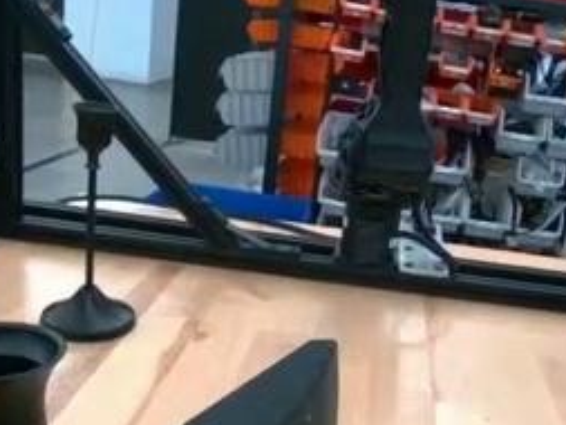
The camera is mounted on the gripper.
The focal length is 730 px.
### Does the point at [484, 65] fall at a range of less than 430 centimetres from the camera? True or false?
True

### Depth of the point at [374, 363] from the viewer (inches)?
21.6 inches

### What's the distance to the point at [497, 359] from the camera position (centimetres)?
57.0 centimetres

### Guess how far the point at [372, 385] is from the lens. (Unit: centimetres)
51.4 centimetres

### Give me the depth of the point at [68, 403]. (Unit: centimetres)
47.0 centimetres

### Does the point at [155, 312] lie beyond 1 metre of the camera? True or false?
False

